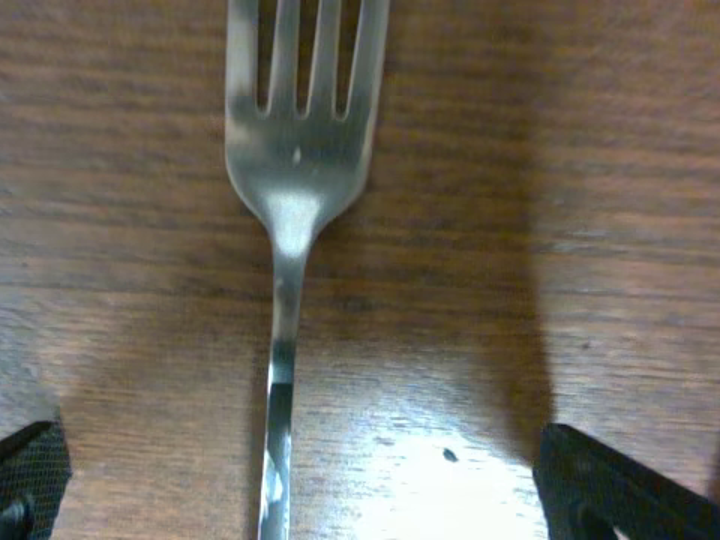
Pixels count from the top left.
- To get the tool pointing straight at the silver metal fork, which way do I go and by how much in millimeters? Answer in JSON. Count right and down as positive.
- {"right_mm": 0, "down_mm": -55}
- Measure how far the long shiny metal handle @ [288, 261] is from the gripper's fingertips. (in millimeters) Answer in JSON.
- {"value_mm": 37}
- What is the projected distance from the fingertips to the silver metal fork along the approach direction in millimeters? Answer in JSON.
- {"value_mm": 10}
